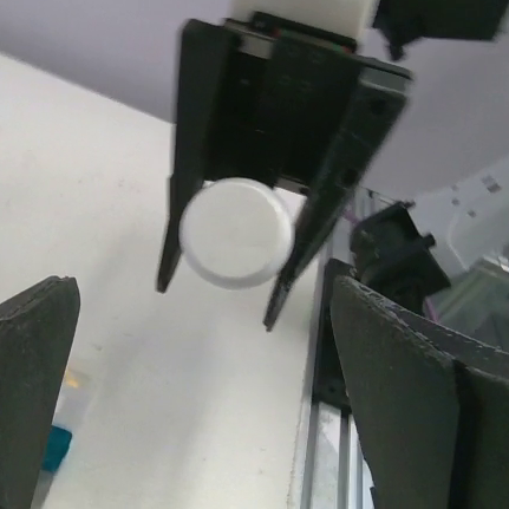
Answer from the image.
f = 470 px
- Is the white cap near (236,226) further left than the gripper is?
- No.
